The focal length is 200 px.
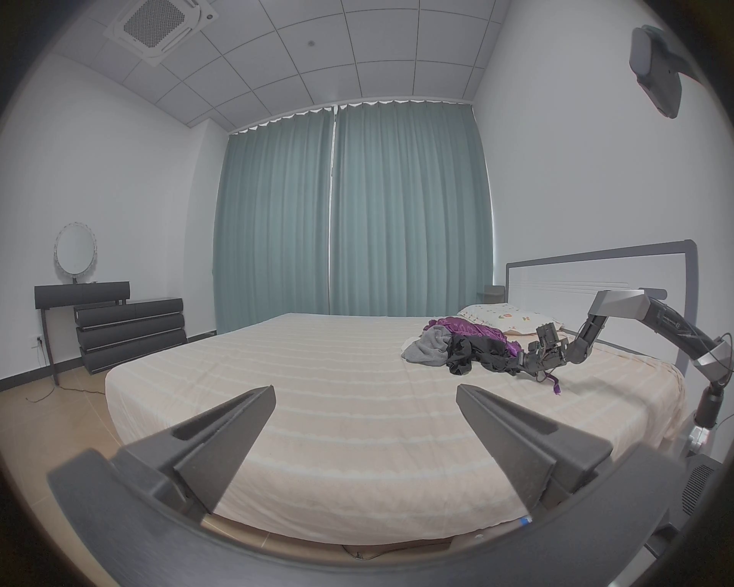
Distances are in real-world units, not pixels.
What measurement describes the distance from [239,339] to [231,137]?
3099 millimetres

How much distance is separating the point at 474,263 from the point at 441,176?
97.4 centimetres

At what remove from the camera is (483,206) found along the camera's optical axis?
1.778m

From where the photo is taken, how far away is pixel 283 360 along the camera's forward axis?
27.06 inches

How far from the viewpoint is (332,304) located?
80.03 inches

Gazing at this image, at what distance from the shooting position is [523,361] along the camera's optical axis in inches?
18.80

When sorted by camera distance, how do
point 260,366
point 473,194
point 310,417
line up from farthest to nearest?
point 473,194 → point 260,366 → point 310,417

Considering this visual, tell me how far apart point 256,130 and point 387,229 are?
2371 millimetres

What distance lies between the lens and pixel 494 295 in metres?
1.652

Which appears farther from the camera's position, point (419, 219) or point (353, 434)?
point (419, 219)

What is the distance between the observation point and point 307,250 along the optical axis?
2022mm

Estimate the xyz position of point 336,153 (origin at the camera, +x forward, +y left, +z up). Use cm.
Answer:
(191.4, 33.7, 156.4)

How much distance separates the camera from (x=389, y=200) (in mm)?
1892

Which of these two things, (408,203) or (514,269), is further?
(408,203)

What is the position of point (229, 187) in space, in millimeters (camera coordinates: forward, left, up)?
(2103, 1808, 1395)

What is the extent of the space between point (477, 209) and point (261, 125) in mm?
2977

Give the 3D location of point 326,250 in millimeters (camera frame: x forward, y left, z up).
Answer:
(1997, 410, 446)

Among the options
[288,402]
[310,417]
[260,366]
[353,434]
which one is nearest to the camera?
[353,434]

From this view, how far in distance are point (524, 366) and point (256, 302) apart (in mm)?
2430

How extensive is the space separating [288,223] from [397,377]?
2.021m

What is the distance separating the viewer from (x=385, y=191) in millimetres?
1888

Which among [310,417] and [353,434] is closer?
[353,434]

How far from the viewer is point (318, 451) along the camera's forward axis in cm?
29.0
